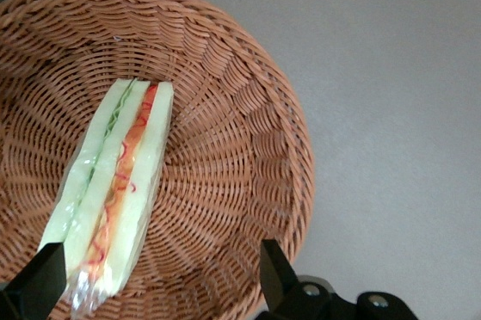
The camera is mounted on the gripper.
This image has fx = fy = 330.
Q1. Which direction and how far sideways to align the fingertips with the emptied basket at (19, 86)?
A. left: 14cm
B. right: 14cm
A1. A.

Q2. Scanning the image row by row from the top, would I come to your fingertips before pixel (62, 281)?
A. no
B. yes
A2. B.

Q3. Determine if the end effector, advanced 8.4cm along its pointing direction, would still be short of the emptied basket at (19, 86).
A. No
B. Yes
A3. B.

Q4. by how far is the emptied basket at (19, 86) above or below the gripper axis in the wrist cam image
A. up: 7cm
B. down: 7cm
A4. A.

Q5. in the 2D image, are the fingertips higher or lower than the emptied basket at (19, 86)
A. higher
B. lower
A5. B.

